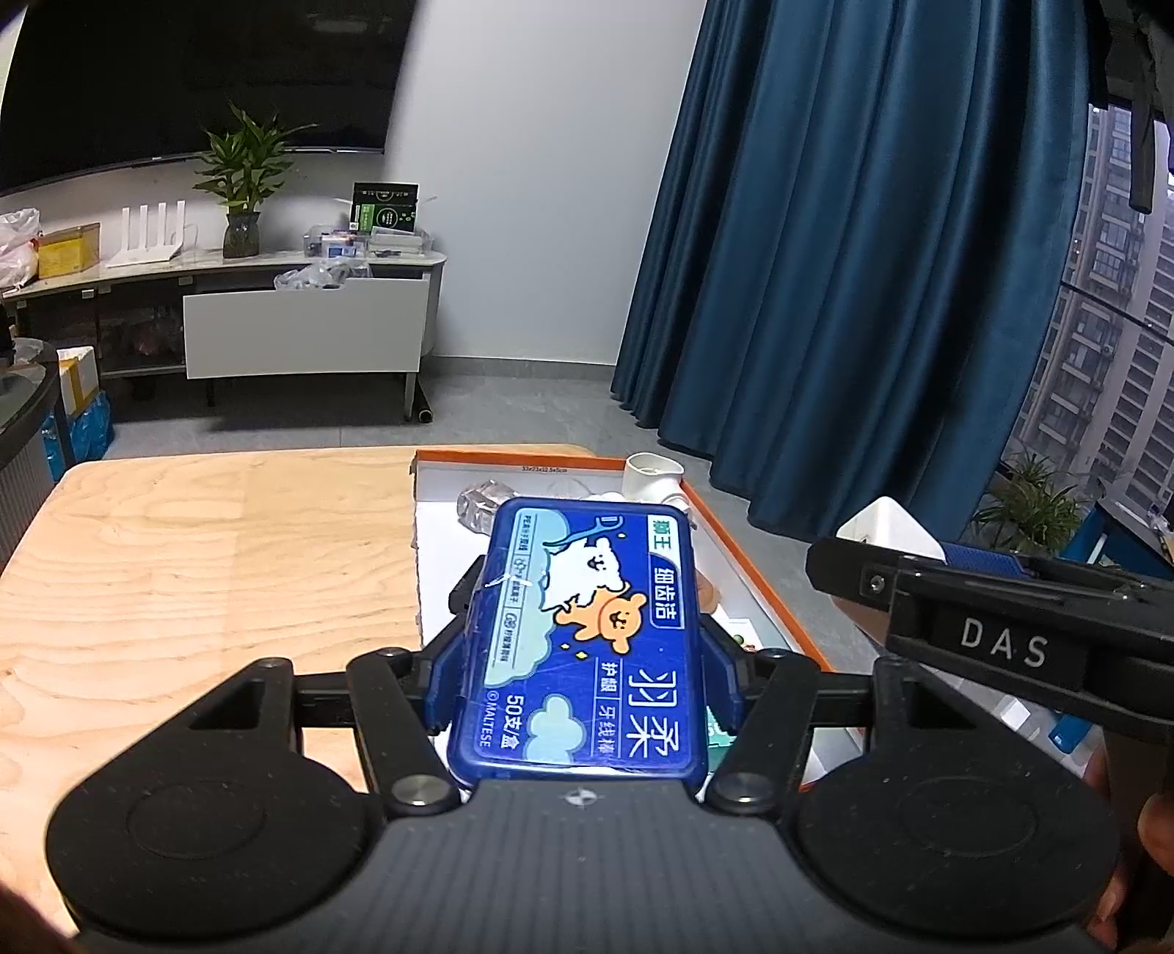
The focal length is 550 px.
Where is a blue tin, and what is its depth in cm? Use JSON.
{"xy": [585, 641], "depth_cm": 12.9}
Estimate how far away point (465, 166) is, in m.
1.416
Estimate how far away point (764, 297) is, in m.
1.262
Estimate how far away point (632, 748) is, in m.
0.110
